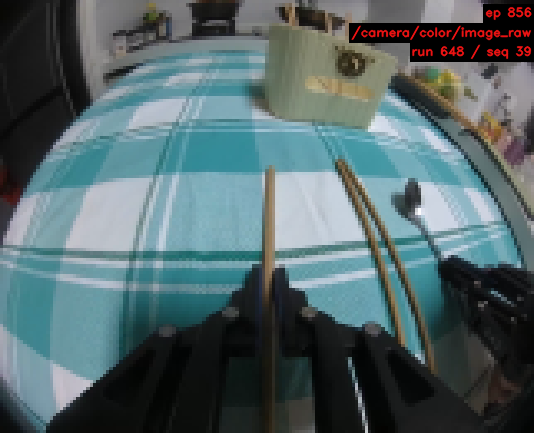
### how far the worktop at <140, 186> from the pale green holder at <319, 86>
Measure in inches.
9 in

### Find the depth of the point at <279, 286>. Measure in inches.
4 in

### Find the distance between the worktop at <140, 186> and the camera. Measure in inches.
6 in

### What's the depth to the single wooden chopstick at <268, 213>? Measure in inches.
6 in

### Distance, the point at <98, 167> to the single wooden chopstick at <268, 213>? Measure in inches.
8 in

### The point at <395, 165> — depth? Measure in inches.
9 in

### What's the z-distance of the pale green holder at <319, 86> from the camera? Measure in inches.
8 in

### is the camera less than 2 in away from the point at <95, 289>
no

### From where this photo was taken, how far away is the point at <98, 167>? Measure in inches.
7 in

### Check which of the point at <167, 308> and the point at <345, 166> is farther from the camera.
the point at <345, 166>

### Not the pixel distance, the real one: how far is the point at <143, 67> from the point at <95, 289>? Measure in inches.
26 in

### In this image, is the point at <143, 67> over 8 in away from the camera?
yes

